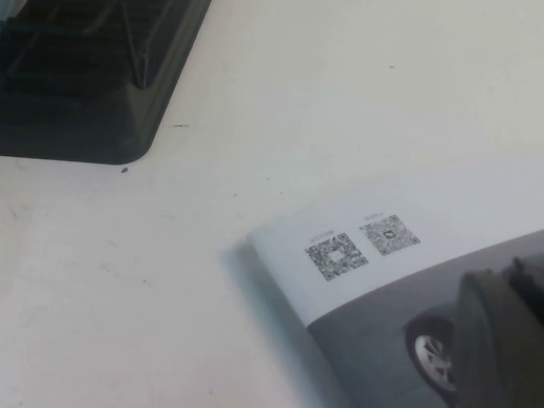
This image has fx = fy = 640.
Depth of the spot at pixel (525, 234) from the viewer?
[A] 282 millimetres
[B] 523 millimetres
[A] 282 millimetres
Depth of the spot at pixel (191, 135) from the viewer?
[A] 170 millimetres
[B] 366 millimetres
[B] 366 millimetres
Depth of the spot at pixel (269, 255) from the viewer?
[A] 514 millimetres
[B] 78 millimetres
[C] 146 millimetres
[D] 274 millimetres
[D] 274 millimetres
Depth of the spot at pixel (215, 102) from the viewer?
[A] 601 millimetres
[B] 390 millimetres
[B] 390 millimetres
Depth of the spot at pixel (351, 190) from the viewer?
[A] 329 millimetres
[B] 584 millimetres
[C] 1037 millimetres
[A] 329 millimetres
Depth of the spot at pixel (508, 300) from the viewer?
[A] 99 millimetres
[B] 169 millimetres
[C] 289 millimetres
[A] 99 millimetres
